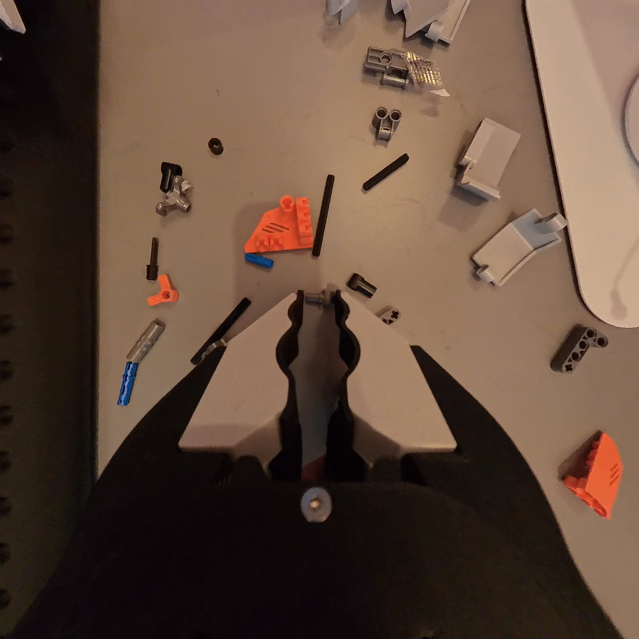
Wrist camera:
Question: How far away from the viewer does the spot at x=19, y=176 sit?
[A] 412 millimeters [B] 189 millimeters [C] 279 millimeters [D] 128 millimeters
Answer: D

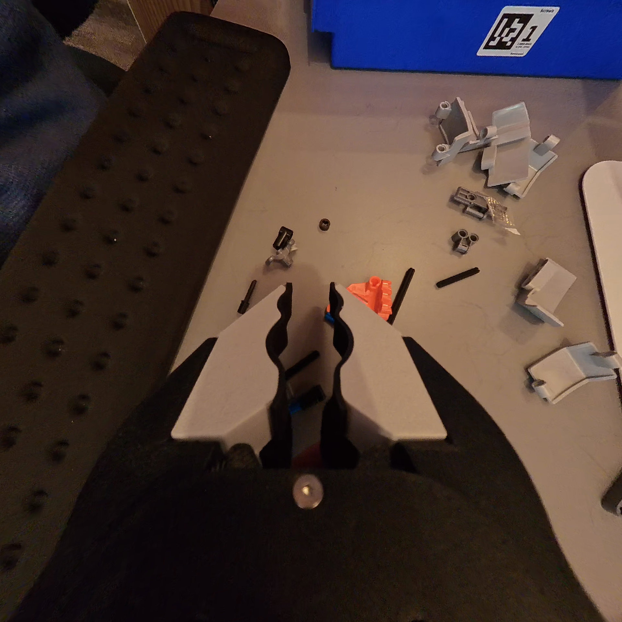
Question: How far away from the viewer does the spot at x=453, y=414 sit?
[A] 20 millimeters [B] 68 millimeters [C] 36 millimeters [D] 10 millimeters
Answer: B

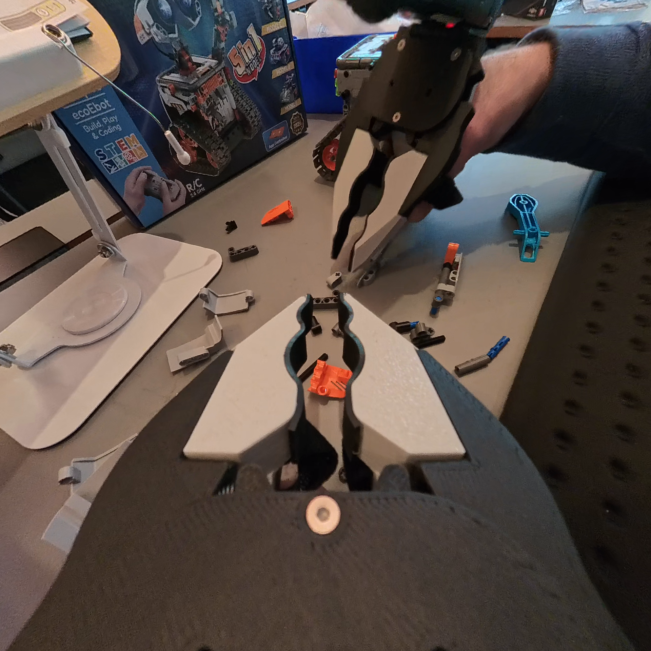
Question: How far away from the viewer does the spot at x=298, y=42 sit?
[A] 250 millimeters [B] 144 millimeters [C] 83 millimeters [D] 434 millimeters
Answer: D

